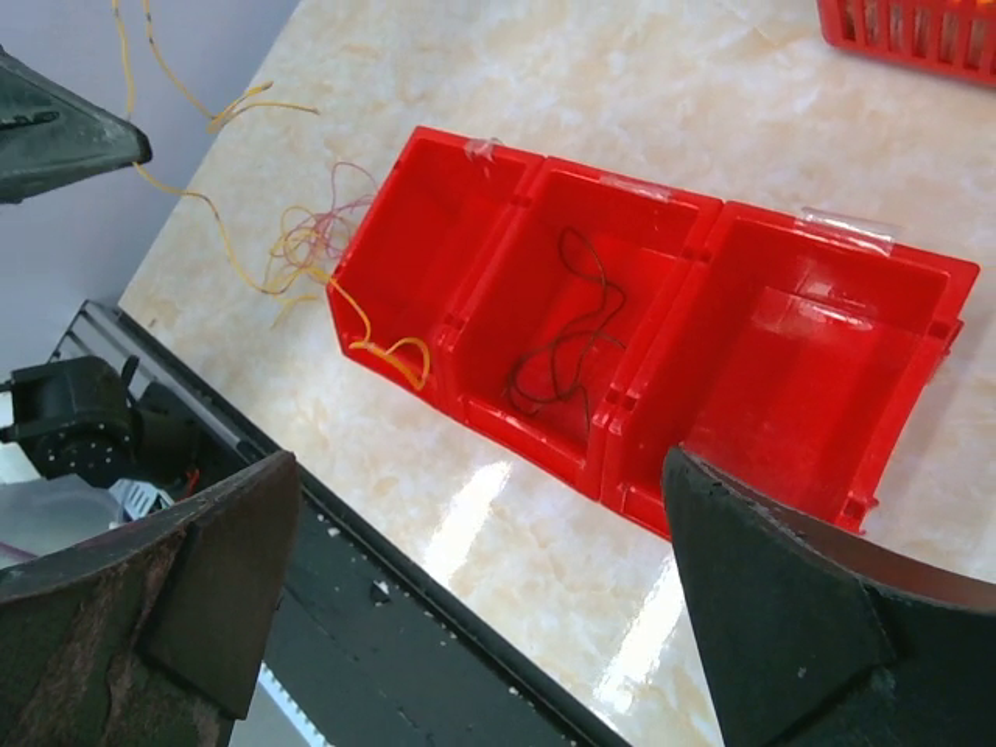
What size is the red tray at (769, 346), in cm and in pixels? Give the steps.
Actual size ≈ 35.9 cm
Edges: (335, 276), (903, 421)
Size in pixels = √((903 - 335)² + (421 - 276)²) = 586 px
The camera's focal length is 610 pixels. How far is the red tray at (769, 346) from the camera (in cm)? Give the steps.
Depth = focal length · actual size / size in pixels = 610 · 35.9 / 586 = 37.4 cm
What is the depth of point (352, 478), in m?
0.485
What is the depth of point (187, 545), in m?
0.092
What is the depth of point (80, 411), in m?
0.449
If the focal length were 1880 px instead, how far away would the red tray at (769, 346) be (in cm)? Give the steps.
Depth = focal length · actual size / size in pixels = 1880 · 35.9 / 586 = 115.2 cm
